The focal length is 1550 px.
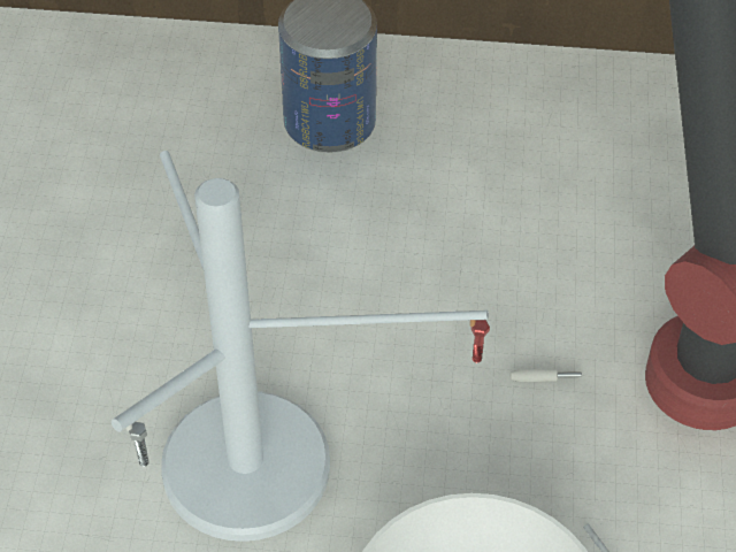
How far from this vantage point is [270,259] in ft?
3.788

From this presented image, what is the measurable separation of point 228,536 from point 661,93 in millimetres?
531

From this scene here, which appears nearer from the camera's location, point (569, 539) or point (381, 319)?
point (381, 319)

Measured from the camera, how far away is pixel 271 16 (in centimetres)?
166.4

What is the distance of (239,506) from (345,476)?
76 millimetres

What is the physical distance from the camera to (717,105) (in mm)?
882

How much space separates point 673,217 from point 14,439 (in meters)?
0.515

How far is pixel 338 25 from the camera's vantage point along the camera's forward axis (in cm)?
115.3

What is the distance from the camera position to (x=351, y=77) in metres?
1.159

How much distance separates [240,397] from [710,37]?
353 mm

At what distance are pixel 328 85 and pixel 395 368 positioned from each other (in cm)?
22.4

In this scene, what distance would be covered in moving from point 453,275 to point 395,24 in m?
0.578

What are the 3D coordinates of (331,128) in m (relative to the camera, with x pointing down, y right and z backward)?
(-0.114, -0.028, -1.195)

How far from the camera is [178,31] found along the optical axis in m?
1.309

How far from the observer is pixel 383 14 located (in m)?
1.646

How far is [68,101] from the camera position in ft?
4.121

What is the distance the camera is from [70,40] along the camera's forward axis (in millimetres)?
1301

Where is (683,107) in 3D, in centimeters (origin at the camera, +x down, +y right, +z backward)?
(-9.9, 18.5, -90.4)

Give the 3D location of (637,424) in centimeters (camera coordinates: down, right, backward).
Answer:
(10.3, 18.6, -106.4)
